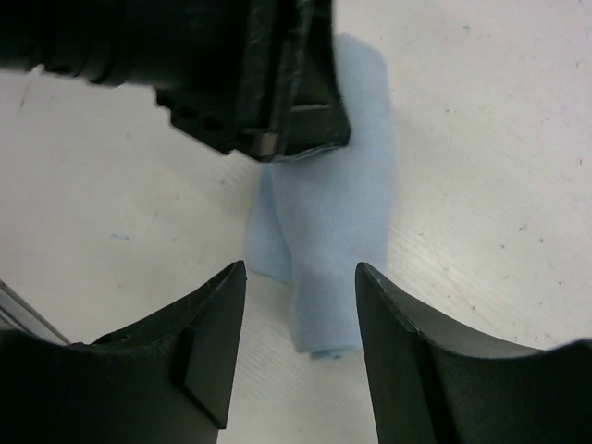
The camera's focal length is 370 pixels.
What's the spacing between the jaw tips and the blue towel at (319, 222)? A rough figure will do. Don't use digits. Eight centimetres
